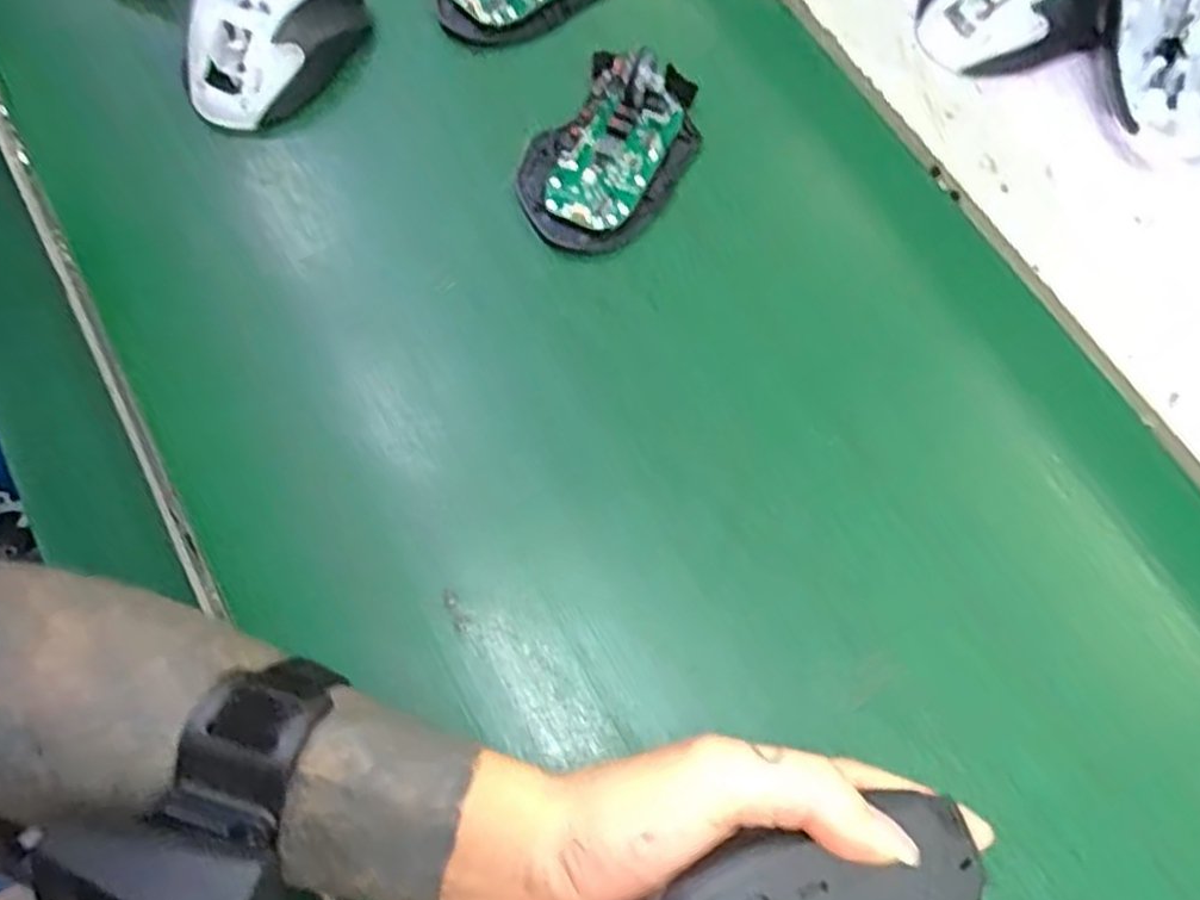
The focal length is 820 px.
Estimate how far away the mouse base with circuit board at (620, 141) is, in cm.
40.5
